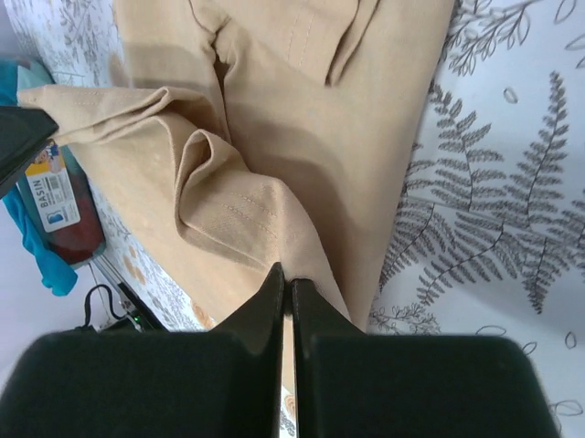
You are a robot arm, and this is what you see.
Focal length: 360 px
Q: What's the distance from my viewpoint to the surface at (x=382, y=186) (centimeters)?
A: approx. 14.6 cm
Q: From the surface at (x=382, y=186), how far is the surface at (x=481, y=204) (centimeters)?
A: approx. 3.7 cm
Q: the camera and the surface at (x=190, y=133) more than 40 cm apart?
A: no
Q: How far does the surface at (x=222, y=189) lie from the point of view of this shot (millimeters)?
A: approx. 172 mm
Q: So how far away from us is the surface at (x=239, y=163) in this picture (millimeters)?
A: approx. 182 mm
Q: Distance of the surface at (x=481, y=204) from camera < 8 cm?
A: no
